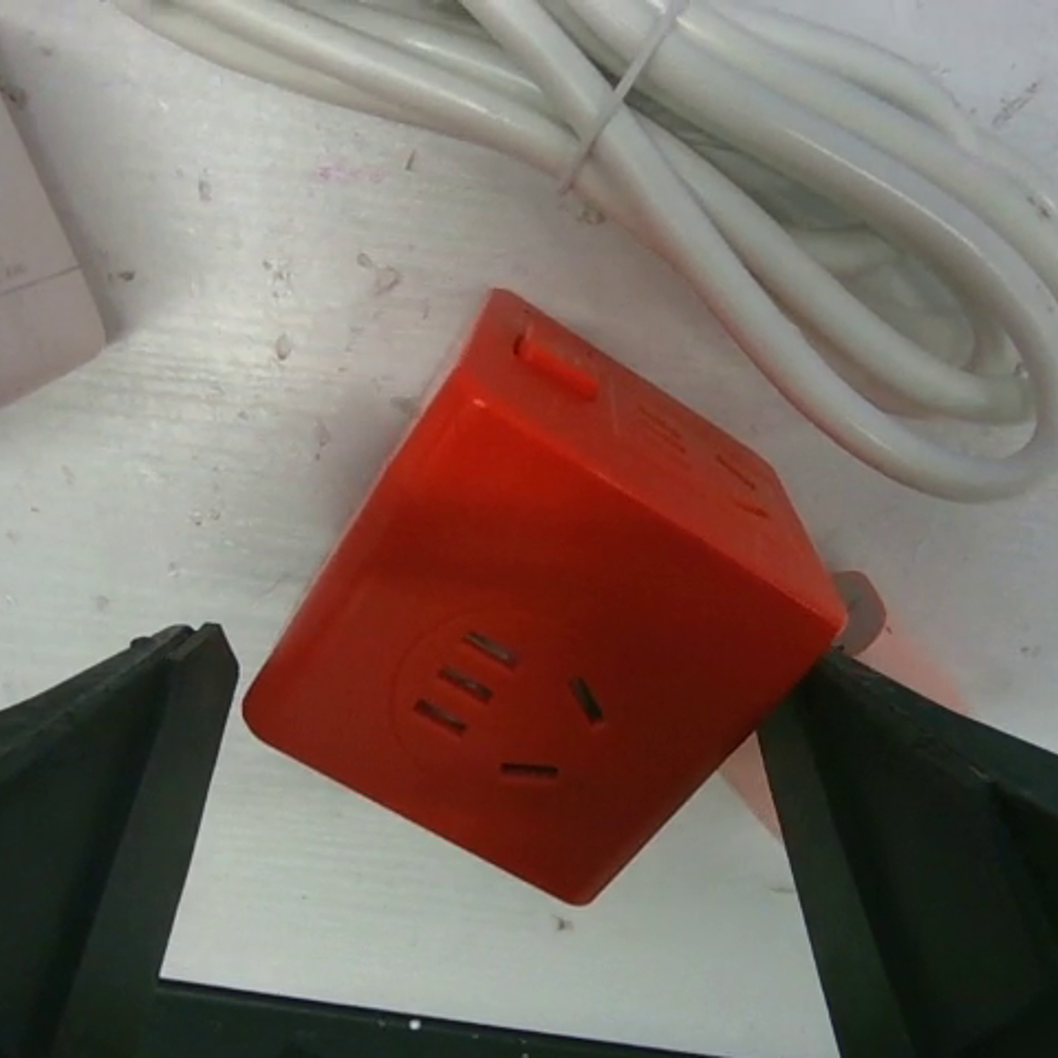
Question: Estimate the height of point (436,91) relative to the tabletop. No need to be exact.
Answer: ~2 cm

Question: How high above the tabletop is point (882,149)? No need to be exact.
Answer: ~2 cm

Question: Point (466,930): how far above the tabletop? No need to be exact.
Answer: ~0 cm

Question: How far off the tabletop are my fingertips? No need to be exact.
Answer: ~3 cm

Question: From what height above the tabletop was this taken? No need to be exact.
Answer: ~16 cm

